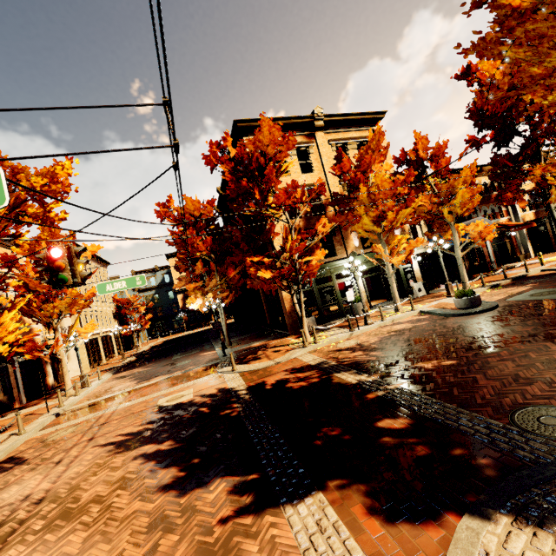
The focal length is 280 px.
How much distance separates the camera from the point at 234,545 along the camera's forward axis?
3.59m

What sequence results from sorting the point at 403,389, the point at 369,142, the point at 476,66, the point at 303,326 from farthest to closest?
1. the point at 476,66
2. the point at 369,142
3. the point at 303,326
4. the point at 403,389

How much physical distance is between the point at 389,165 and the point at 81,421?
2116 centimetres

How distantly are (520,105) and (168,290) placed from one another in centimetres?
6506

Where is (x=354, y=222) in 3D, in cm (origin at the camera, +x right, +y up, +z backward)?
(453, 325, -1639)

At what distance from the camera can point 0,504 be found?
20.3ft

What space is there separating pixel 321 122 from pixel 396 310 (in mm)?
13666

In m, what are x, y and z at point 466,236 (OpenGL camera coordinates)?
(12.45, 2.73, -18.41)

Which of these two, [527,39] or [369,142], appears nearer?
[527,39]

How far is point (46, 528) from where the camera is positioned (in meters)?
4.92

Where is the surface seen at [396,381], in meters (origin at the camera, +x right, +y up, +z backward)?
(3.06, -2.68, -7.18)

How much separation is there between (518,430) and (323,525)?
3.32m

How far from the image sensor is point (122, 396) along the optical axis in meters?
13.4

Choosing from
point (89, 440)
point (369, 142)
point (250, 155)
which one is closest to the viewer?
point (89, 440)

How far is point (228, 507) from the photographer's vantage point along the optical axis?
4277mm

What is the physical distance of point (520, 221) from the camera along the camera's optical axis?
84.1ft

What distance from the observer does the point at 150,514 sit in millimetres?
4578

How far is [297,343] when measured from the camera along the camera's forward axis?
14438mm

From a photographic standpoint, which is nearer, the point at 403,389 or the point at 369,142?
the point at 403,389

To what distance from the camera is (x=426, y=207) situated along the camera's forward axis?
1786cm

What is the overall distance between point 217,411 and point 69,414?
29.2 feet

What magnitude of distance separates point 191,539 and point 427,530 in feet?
10.1
